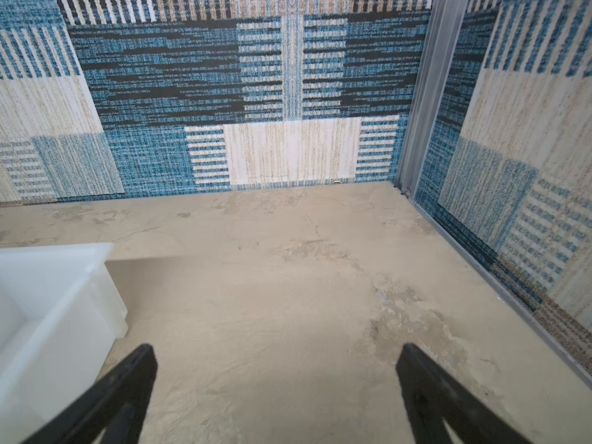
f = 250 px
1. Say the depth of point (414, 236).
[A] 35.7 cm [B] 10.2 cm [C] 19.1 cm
A
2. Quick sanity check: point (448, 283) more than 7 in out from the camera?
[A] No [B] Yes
B
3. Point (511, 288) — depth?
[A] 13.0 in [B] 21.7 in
A
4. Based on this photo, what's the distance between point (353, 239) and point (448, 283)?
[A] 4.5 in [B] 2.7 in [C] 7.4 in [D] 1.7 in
A
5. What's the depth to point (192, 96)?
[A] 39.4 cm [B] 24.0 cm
A
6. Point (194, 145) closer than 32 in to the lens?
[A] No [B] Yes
B
